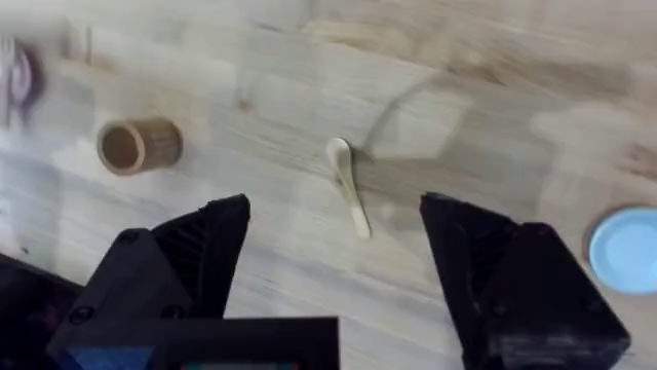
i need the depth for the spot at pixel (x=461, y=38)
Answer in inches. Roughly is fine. Looks like 14 in.
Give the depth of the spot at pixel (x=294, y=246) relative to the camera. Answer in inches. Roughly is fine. 17 in or so.
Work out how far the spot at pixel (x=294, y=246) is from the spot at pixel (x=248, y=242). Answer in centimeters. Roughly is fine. They're about 5 cm apart.
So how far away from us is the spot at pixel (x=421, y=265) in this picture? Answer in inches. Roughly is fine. Approximately 16 in.
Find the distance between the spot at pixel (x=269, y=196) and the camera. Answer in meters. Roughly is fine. It's about 0.42 m away.
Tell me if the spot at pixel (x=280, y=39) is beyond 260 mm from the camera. yes
